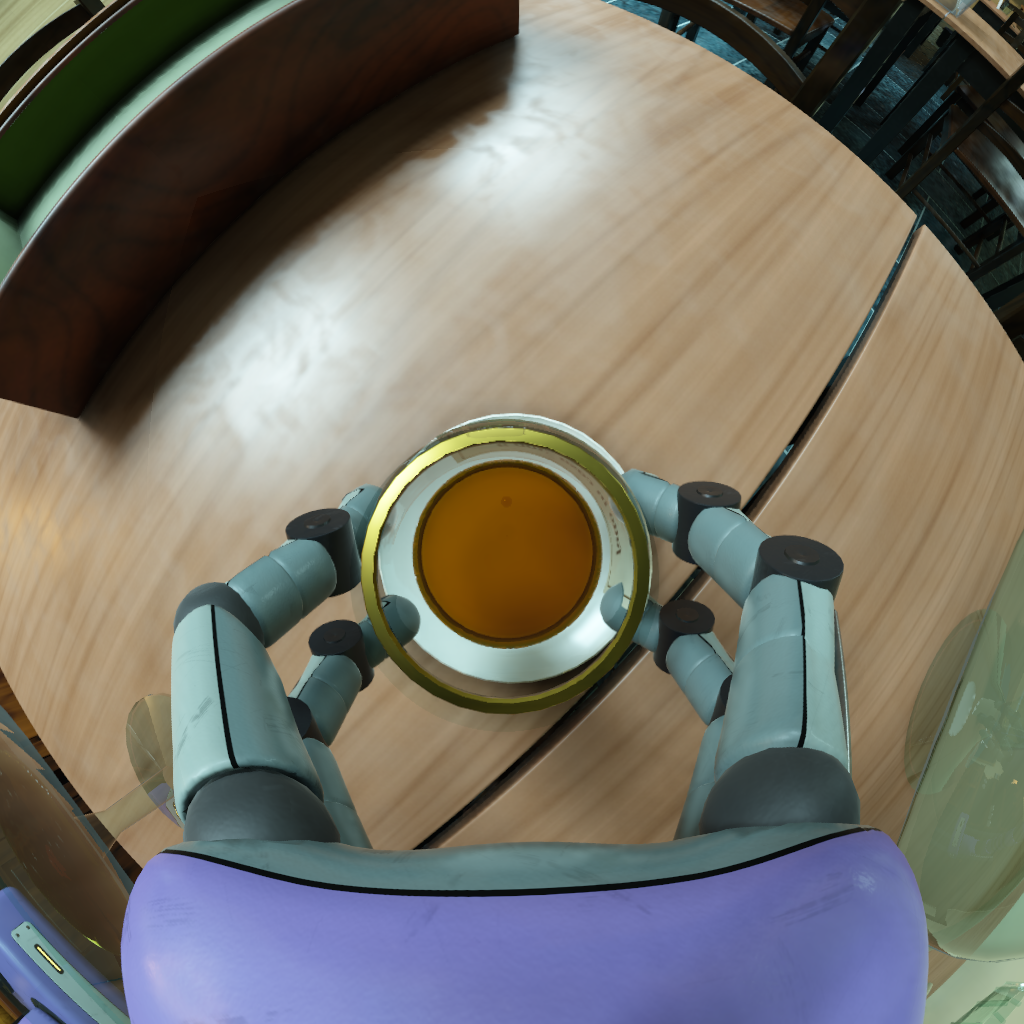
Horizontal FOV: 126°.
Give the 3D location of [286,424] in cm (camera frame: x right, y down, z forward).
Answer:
(-11.4, -4.4, 21.4)

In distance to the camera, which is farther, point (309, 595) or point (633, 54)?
point (633, 54)

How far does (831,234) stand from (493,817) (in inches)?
15.88

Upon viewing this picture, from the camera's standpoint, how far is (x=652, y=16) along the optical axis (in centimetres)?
103.7

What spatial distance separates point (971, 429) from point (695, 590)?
0.252 metres

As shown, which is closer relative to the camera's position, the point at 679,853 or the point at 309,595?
the point at 679,853

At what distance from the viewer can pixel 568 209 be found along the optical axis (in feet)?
0.711

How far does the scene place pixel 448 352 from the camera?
21.4 centimetres

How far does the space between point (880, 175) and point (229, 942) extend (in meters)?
2.110

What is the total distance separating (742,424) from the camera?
211 mm

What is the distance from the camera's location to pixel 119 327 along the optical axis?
20.4 cm

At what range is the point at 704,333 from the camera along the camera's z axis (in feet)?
0.699

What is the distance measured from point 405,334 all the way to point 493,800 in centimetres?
24.0

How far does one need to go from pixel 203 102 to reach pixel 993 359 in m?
0.551

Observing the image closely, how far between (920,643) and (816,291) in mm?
227

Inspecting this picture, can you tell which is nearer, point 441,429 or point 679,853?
point 679,853

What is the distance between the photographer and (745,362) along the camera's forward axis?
0.212 m

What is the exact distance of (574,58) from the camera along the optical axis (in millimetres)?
223

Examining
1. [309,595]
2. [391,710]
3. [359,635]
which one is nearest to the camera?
[309,595]

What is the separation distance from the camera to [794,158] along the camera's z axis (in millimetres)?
217

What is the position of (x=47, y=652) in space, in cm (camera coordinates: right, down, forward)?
(-34.8, 10.5, 21.2)

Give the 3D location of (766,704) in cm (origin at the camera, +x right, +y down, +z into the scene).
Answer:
(3.1, 2.3, 4.7)

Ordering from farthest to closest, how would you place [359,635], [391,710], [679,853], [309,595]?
[391,710] → [359,635] → [309,595] → [679,853]
